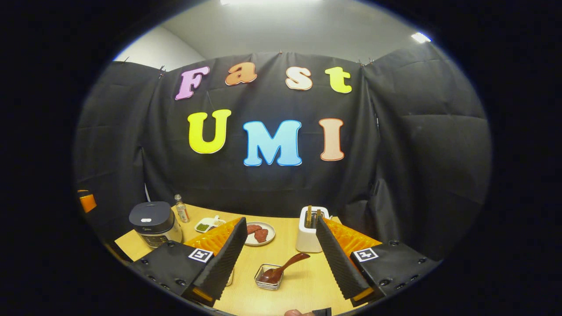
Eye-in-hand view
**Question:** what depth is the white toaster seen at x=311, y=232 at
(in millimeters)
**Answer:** roughly 451 mm

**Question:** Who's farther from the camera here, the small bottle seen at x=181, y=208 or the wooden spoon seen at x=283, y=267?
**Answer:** the small bottle

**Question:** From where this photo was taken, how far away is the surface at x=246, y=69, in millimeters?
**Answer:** roughly 803 mm

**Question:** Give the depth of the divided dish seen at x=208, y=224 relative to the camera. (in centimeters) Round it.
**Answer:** roughly 65 cm

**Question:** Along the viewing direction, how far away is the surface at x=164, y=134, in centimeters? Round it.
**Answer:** roughly 83 cm

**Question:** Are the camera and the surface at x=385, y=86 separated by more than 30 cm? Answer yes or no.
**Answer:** yes

